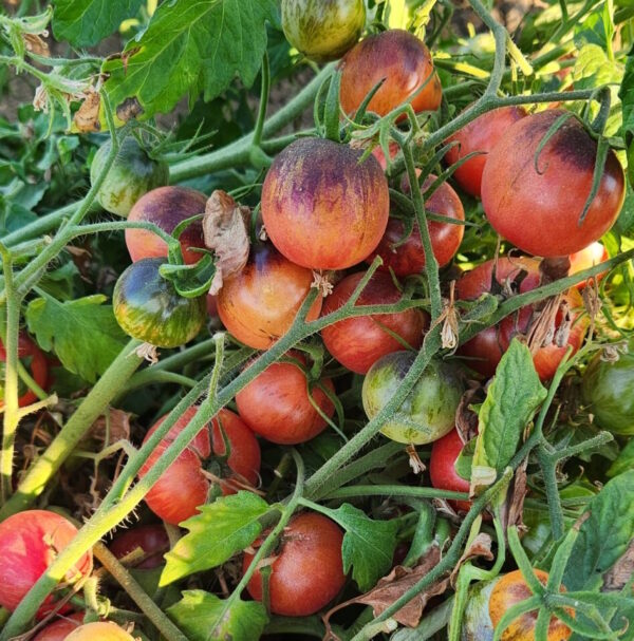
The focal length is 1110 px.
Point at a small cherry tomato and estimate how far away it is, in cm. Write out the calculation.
Position in the image: (324, 204)
Opposite edges: (288, 145), (359, 262)
Apparent size = √((359 - 288)² + (262 - 145)²) = 137 px
True size ≈ 4.2 cm
Depth = focal length × true size / apparent size = 1110 × 4.2 / 137 = 34.0 cm
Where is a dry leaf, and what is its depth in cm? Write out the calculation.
Position in the image: (226, 236)
Opposite edges: (219, 290), (224, 191)
Apparent size = √((224 - 219)² + (290 - 191)²) = 99 px
True size ≈ 3.2 cm
Depth = focal length × true size / apparent size = 1110 × 3.2 / 99 = 35.9 cm
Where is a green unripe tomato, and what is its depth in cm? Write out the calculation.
Position in the image: (418, 402)
Opposite edges: (366, 377), (454, 416)
Apparent size = √((454 - 366)² + (416 - 377)²) = 96 px
True size ≈ 3.2 cm
Depth = focal length × true size / apparent size = 1110 × 3.2 / 96 = 37.0 cm
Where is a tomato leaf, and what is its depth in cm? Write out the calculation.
Position in the image: (505, 414)
Opposite edges: (477, 493), (527, 347)
Apparent size = √((527 - 477)² + (493 - 347)²) = 154 px
True size ≈ 4.7 cm
Depth = focal length × true size / apparent size = 1110 × 4.7 / 154 = 33.9 cm
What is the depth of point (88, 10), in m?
0.44
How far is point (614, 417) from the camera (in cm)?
41.2
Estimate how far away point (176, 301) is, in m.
0.36
